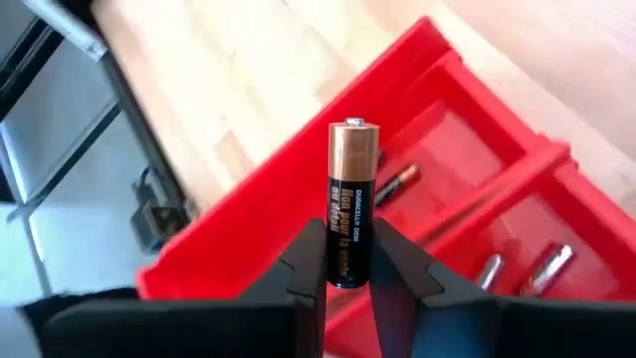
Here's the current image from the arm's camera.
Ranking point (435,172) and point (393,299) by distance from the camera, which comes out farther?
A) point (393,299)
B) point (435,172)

B

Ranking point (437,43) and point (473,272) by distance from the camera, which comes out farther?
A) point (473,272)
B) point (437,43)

A

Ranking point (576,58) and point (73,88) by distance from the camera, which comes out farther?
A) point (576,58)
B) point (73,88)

B

